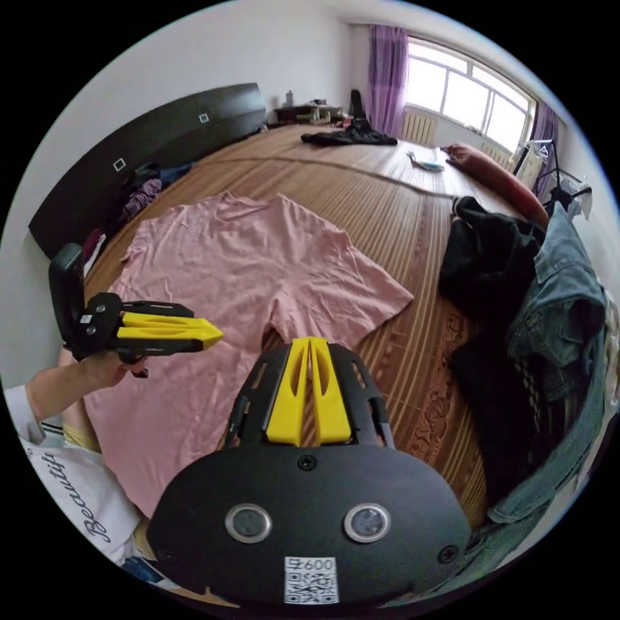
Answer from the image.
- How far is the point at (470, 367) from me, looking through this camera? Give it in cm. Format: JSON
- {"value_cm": 23.9}
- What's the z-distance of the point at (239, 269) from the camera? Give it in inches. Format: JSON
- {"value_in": 16.9}
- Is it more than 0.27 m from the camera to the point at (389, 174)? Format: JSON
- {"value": true}
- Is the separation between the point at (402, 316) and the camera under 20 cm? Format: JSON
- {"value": false}
